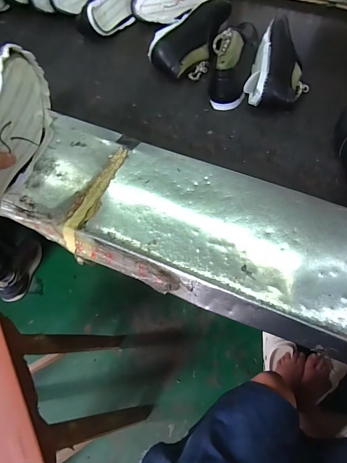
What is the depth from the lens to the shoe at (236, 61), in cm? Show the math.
Opposite edges: (241, 22), (219, 111)
Physical span across the line of sight ≈ 21.3 cm
Span in pixels = √((241 − 219)² + (111 − 22)²) = 92 px
Focal length ≈ 290 px
Depth = focal length × physical span / span in pixels = 290 × 21.3 / 92 = 67.1 cm
